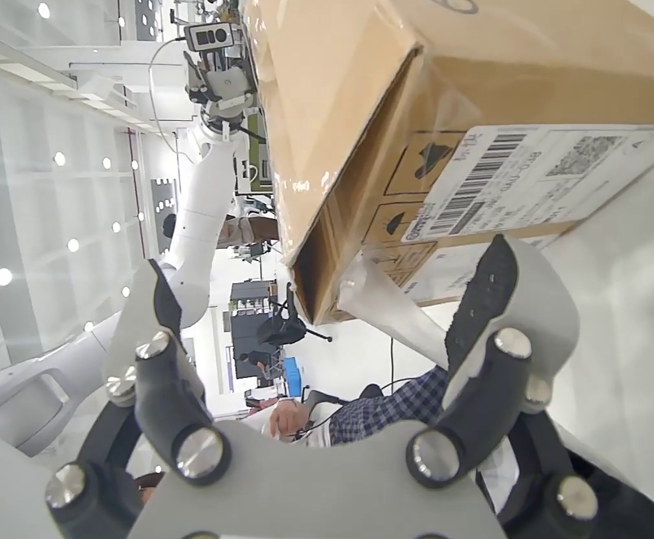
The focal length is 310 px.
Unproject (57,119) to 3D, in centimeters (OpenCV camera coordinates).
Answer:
(-434.7, -238.3, 459.0)

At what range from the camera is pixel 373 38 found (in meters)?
0.09

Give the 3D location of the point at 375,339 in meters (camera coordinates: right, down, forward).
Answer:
(0.319, 0.488, 2.200)

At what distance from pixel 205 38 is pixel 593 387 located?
1.925 feet

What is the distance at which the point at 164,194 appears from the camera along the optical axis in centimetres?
642.6

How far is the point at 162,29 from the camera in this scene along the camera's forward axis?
5.17 meters

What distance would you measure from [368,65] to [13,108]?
618.0cm

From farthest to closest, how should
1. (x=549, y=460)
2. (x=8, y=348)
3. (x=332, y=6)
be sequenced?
(x=8, y=348) → (x=332, y=6) → (x=549, y=460)

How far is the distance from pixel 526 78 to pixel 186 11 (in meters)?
6.95

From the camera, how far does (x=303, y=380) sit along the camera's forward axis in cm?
450.1

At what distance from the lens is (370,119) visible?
0.310 ft

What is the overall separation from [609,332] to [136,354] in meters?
0.25

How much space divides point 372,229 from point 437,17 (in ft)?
0.27

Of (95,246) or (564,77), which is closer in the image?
(564,77)

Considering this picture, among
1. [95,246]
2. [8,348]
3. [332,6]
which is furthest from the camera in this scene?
[95,246]

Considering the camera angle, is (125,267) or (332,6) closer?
(332,6)

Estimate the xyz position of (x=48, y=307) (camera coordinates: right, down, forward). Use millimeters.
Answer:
(-4102, 568, 4467)

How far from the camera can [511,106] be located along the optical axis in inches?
3.73

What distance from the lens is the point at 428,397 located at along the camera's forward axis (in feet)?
2.13

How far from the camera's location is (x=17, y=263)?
13.301 ft

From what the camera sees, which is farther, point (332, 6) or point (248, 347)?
point (248, 347)

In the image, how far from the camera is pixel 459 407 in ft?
0.22

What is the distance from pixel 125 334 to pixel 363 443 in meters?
0.07
